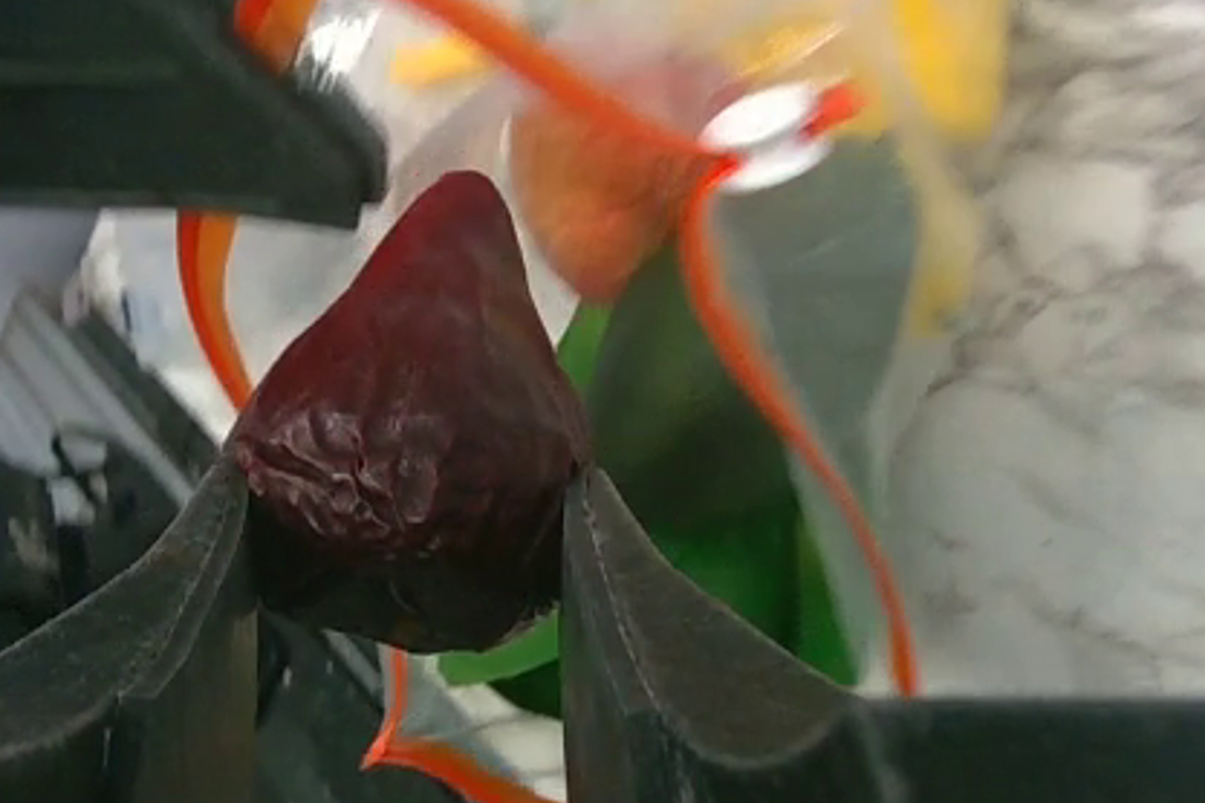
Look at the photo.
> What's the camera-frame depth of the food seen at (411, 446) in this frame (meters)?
approx. 0.127 m
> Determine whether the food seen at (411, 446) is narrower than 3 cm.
no
